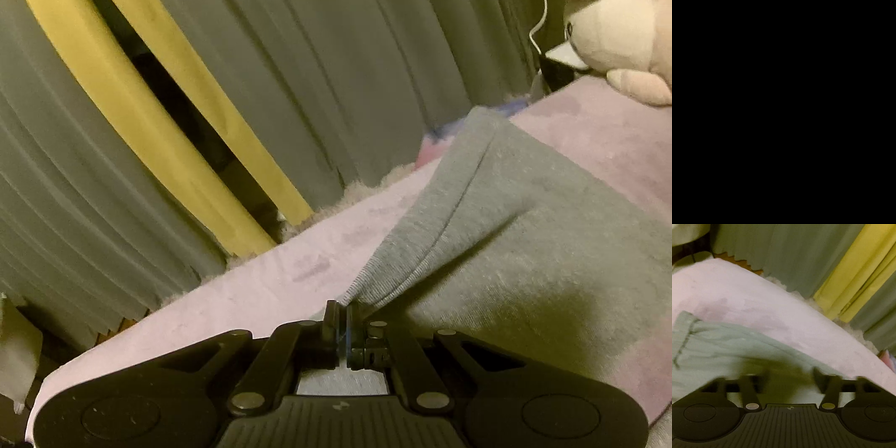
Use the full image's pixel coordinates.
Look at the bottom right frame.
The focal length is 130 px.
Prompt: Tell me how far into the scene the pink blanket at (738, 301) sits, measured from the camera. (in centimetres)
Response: 31.4 centimetres

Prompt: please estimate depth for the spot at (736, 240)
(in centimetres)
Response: 92.3 centimetres

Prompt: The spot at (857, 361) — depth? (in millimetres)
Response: 331 millimetres

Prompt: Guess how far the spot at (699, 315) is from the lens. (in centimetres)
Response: 26.8 centimetres

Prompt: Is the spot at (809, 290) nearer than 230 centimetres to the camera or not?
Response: yes

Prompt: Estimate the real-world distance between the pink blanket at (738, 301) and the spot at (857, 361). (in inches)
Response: 14.7 inches

